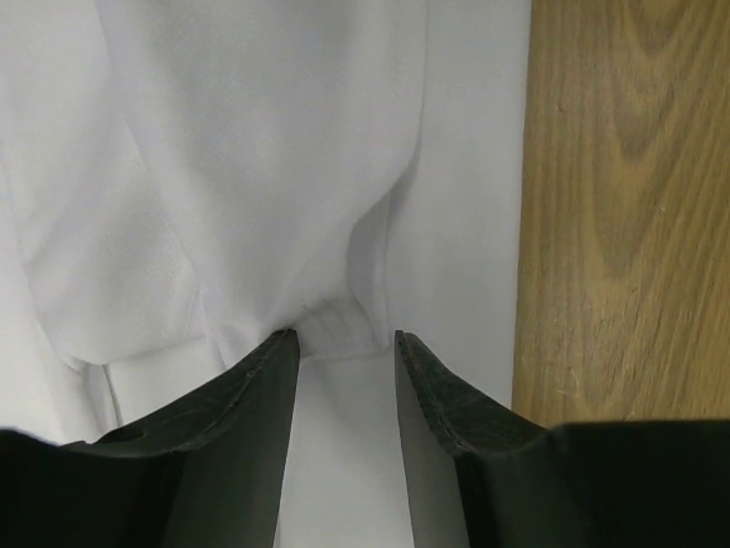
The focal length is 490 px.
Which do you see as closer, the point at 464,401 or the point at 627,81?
the point at 464,401

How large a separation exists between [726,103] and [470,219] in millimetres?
78

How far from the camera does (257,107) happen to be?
0.143 metres

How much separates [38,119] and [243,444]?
14.4cm

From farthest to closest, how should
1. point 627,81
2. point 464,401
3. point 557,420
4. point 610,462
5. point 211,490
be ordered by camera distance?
1. point 557,420
2. point 627,81
3. point 464,401
4. point 211,490
5. point 610,462

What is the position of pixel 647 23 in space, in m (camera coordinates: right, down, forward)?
(0.079, -0.070, 0.139)

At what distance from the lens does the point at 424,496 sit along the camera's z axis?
0.083m

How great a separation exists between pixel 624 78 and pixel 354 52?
7.8 cm

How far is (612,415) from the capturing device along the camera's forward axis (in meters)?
0.161

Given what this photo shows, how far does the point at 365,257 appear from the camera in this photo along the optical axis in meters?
0.152

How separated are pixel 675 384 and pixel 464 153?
0.101 metres

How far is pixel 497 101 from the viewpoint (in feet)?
0.485

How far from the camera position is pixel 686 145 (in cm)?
14.4

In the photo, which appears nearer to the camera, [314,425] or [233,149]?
[233,149]

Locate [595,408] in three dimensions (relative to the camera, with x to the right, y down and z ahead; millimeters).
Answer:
(76, 45, 161)

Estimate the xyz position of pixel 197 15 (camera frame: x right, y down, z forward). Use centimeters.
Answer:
(-4.6, -7.1, 13.6)

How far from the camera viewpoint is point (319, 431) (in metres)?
0.175

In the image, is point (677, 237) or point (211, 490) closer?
point (211, 490)

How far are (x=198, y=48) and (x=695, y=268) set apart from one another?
160 mm

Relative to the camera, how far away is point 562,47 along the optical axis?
14.3 cm

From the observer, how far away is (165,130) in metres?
0.139

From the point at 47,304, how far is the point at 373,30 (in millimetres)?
138

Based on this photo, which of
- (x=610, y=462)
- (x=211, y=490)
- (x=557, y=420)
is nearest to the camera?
(x=610, y=462)
